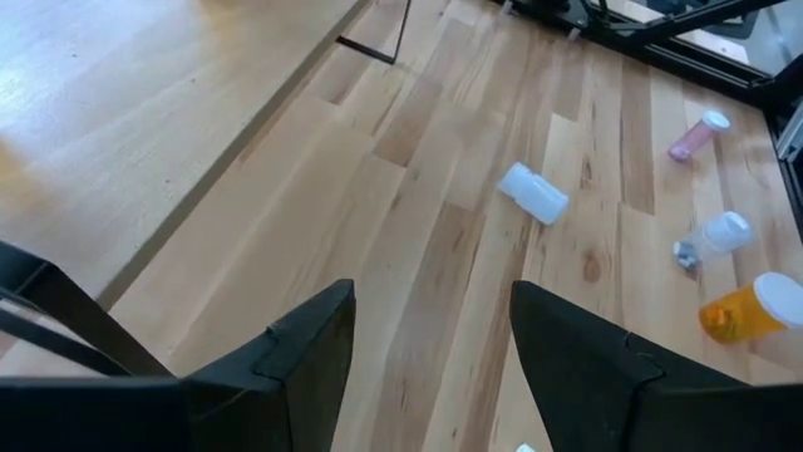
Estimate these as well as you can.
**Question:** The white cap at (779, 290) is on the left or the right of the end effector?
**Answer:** right

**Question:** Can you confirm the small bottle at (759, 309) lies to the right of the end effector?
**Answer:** Yes

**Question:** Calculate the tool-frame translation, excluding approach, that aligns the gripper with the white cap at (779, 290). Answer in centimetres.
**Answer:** 29.3 to the right; 10.2 down

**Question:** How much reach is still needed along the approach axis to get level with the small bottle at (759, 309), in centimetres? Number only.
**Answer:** 18.7

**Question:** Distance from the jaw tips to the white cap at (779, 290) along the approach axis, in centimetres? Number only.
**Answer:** 19.4

